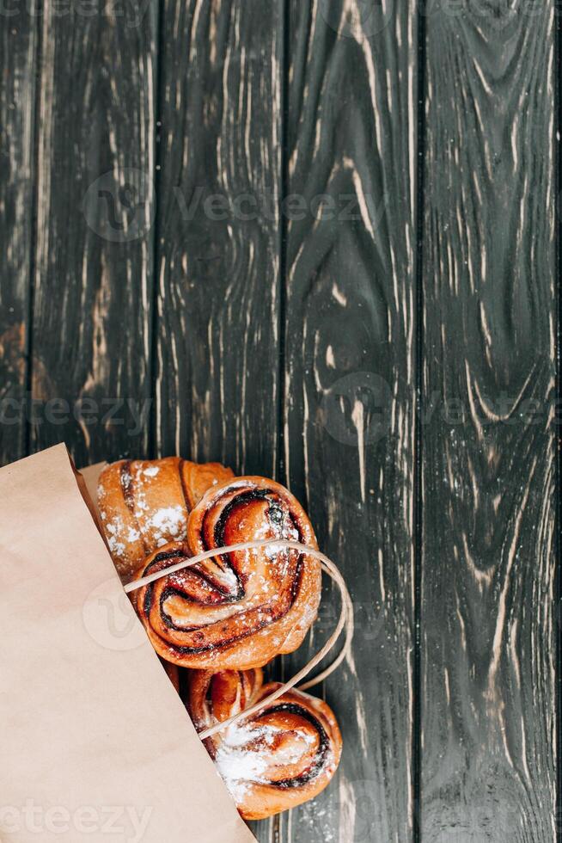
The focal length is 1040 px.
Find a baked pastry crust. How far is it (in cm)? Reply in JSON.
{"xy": [233, 581], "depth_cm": 56.3}
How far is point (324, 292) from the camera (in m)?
0.662
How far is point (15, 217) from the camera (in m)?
0.684
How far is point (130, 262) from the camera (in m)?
0.675
